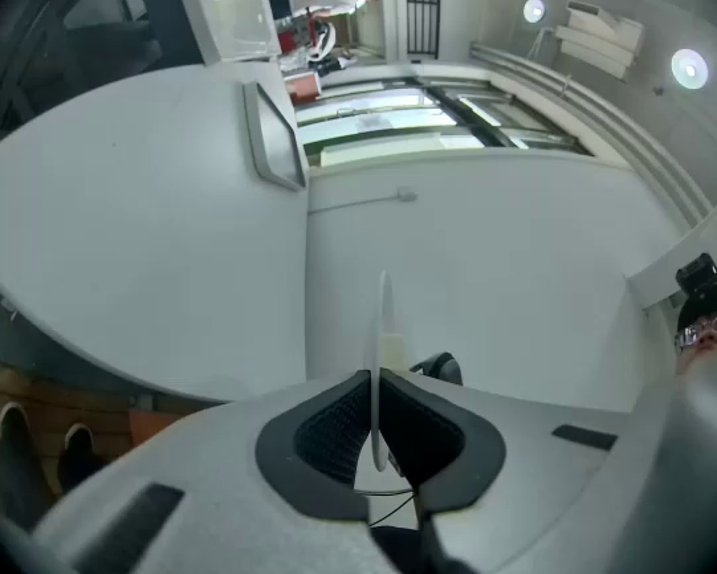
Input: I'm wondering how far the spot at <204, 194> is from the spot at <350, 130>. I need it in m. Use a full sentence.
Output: The spot at <350, 130> and the spot at <204, 194> are 2.30 m apart.
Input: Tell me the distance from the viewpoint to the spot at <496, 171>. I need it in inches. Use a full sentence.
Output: The distance between the lens and the spot at <496, 171> is 39 in.
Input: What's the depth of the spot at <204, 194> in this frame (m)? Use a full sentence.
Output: The spot at <204, 194> is at a depth of 0.26 m.
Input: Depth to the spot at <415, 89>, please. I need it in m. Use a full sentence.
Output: Along the camera's viewing axis, the spot at <415, 89> is 2.27 m out.
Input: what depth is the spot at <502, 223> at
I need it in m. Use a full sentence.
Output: Looking through the camera, the spot at <502, 223> is about 0.88 m away.
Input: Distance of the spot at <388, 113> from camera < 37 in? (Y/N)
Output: N
